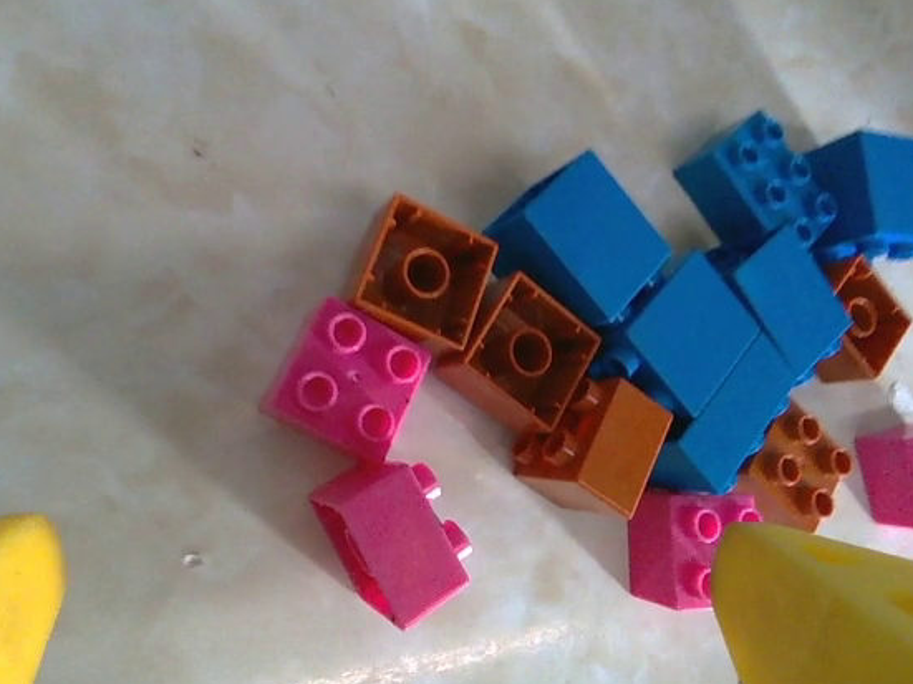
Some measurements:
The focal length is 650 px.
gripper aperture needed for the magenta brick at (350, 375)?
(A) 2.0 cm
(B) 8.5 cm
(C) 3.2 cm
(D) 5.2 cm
(C) 3.2 cm
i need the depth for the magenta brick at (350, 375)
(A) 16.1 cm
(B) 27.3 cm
(A) 16.1 cm
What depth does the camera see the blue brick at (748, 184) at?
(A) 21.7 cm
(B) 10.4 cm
(A) 21.7 cm
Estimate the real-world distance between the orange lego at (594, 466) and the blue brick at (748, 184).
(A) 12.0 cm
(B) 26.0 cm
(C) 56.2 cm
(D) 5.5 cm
(A) 12.0 cm
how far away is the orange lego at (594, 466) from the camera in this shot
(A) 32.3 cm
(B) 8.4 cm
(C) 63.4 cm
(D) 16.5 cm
(D) 16.5 cm
